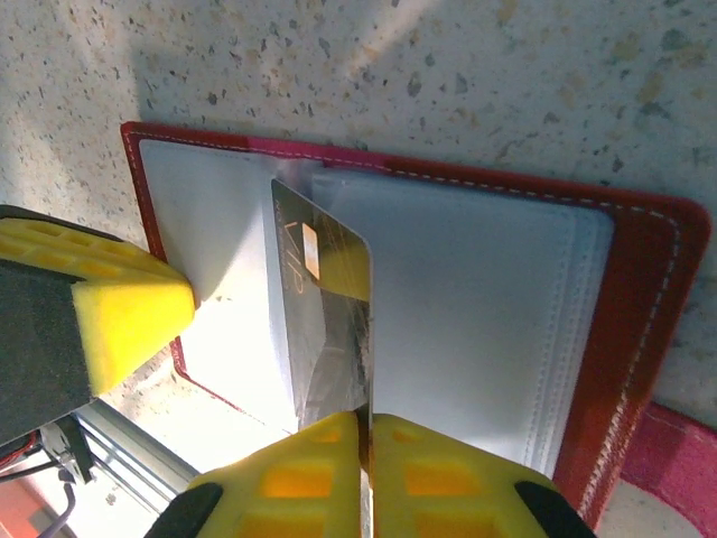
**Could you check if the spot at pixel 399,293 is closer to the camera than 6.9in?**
Yes.

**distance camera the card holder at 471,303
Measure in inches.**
The card holder at 471,303 has a depth from the camera of 3.8in.

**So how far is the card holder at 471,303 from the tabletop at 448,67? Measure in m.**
From the card holder at 471,303 to the tabletop at 448,67 it is 0.048m.

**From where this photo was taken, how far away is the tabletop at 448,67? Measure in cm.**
From the lens, the tabletop at 448,67 is about 8.3cm away.

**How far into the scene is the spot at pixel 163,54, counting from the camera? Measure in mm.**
Relative to the camera, the spot at pixel 163,54 sits at a depth of 126mm.

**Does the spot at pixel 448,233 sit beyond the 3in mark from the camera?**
Yes.

